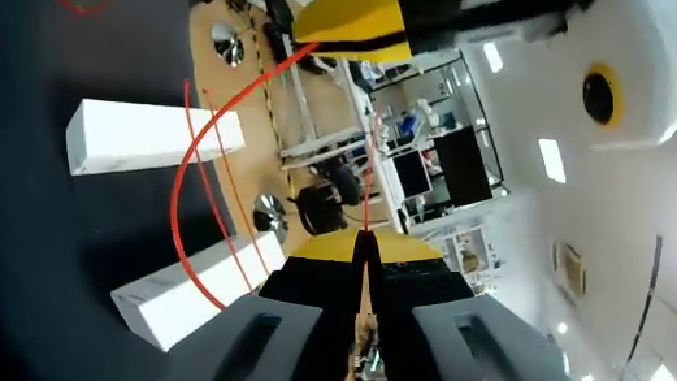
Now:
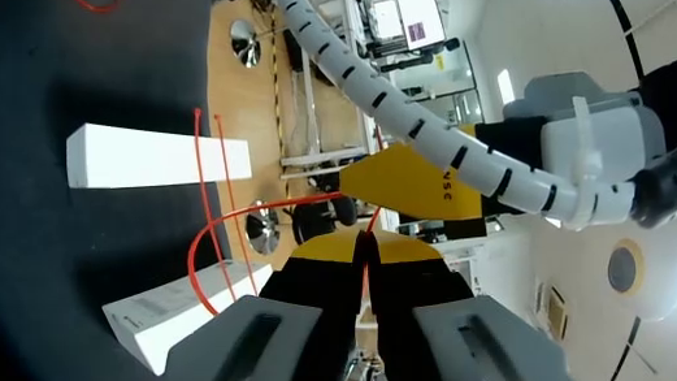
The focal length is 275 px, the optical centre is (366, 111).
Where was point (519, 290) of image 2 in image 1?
[533, 252]
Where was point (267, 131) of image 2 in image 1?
[261, 126]
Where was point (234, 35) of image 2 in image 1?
[215, 38]
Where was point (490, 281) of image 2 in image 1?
[504, 246]
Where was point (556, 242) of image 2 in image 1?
[564, 197]
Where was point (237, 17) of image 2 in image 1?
[215, 21]
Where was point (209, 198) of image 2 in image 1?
[208, 176]
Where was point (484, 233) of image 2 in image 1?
[490, 197]
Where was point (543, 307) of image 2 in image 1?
[560, 265]
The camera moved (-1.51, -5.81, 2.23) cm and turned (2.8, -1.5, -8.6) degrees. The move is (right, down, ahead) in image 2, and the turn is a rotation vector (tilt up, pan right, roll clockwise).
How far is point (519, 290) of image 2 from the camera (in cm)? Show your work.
Same point in image 1: (533, 252)
Lens distortion: too large to triangulate
Estimated depth: about 358.5 cm
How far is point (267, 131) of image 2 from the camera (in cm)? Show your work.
Same point in image 1: (261, 126)
Lens distortion: small
Corrected for the turn = (261, 126) rotated by (-2.8, 1.5, 8.6) degrees = (267, 124)
Parallax in y = 124 - 131 = -7 px, too small to triangulate
Estimated depth: about 197.4 cm
